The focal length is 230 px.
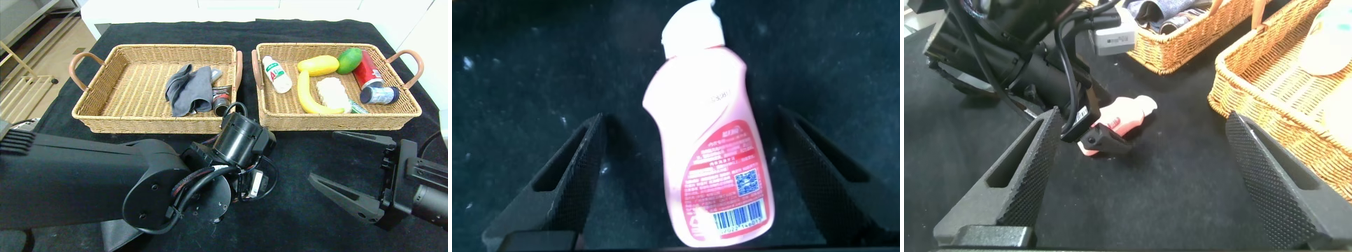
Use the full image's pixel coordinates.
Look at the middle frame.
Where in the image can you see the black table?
(522, 70)

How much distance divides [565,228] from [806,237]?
0.144m

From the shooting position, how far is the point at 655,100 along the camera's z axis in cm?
10.5

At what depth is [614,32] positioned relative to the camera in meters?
0.121

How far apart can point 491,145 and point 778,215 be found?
0.176m

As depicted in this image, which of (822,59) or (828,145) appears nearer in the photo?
(828,145)

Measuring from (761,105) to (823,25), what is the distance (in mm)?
56

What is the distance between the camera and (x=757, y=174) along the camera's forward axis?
4.19 inches

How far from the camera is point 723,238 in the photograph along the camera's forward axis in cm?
11.0

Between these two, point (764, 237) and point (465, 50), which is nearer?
point (465, 50)

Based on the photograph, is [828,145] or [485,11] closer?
[828,145]

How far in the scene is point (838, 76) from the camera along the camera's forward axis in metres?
0.130

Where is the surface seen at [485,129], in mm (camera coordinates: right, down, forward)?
(-105, 3, 126)

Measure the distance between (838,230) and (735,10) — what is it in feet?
0.359

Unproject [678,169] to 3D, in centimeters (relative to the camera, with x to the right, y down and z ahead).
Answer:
(0.3, 2.0, 10.5)

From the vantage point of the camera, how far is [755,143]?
0.349 feet

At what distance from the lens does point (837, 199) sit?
7.6cm

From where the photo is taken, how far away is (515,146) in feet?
0.418
